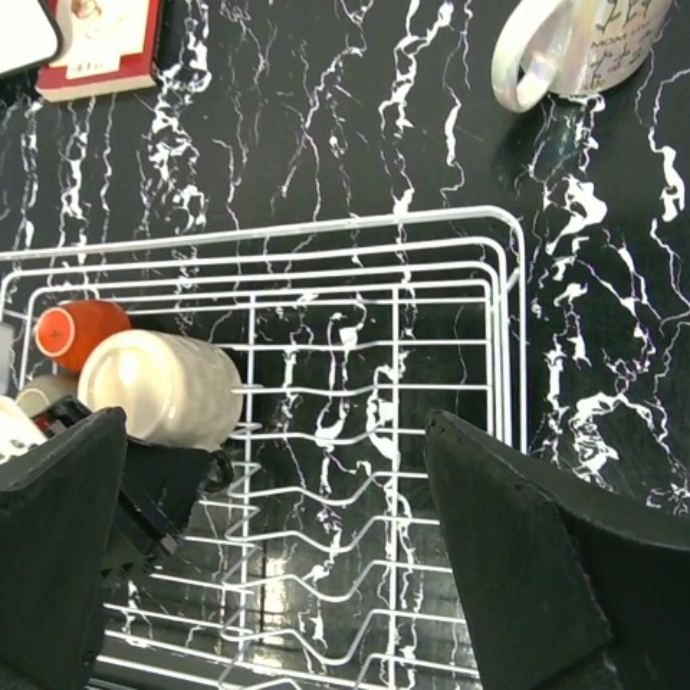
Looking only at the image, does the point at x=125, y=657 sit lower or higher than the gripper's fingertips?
lower

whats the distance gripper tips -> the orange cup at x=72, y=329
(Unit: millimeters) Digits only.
315

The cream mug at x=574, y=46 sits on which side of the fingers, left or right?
right

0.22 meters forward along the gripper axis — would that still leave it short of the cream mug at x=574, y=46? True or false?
true

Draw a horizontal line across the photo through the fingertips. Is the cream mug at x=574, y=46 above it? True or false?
true

